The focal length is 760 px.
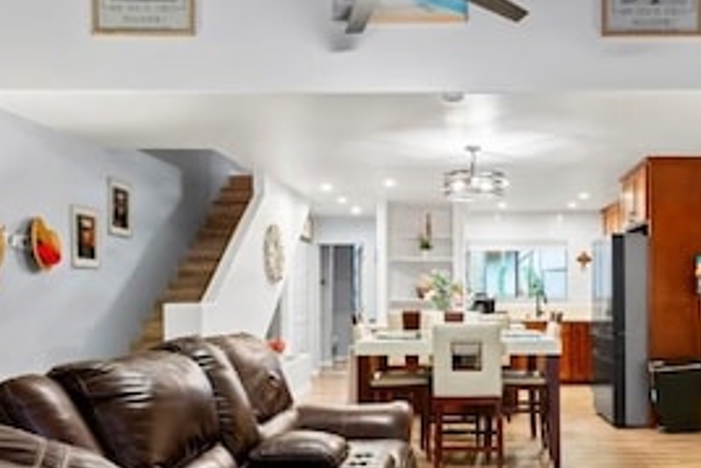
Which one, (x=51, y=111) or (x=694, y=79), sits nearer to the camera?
(x=694, y=79)

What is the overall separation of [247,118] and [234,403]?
2604 mm

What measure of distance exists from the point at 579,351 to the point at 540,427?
305 cm

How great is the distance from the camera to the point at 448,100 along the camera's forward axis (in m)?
4.77

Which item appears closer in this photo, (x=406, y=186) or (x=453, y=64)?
(x=453, y=64)

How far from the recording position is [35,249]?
546 centimetres

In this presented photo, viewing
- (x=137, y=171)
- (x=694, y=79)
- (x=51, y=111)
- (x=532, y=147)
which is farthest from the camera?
(x=137, y=171)

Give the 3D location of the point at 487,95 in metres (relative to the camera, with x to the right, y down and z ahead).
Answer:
(0.85, -0.82, 4.57)

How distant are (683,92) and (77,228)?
4.44m

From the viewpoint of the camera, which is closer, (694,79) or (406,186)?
(694,79)

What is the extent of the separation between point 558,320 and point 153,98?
623cm

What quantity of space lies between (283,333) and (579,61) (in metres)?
5.83

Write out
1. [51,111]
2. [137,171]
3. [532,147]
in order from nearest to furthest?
[51,111]
[532,147]
[137,171]

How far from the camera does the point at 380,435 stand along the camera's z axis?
12.6 ft

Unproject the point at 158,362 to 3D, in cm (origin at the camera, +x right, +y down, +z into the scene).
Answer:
(-66, 47, 286)

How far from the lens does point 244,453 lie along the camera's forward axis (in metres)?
3.16

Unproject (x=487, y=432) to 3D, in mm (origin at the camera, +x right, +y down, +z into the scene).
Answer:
(1003, 1430, 5313)

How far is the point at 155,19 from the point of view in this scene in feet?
15.5

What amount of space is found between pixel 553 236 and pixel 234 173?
179 inches

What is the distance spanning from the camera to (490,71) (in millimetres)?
4475

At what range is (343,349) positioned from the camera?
41.0ft

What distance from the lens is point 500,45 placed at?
176 inches

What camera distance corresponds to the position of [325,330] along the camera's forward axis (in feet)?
39.0
